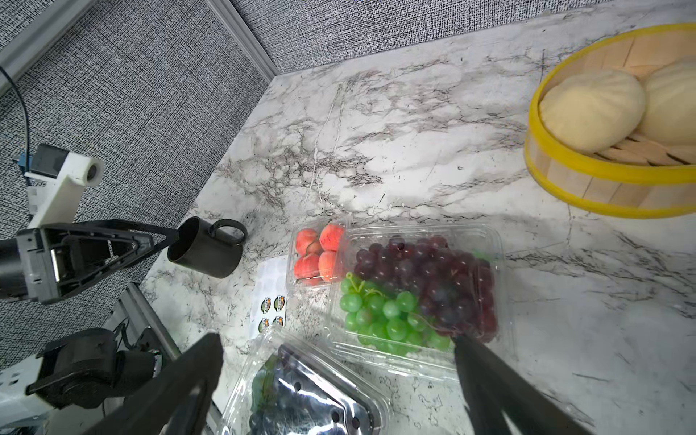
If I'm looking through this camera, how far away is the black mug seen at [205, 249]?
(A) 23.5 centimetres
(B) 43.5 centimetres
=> (B) 43.5 centimetres
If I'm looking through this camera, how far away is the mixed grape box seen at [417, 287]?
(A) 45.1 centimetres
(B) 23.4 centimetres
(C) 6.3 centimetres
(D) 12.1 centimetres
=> (B) 23.4 centimetres
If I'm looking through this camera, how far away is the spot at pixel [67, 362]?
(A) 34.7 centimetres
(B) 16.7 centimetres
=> (A) 34.7 centimetres
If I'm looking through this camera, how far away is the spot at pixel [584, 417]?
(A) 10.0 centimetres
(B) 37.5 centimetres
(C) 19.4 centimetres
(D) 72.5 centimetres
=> (C) 19.4 centimetres
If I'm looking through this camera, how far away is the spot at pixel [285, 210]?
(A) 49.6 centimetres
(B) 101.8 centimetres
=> (A) 49.6 centimetres
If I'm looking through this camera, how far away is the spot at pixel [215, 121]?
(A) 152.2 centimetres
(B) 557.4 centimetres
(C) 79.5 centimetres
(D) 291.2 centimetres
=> (C) 79.5 centimetres
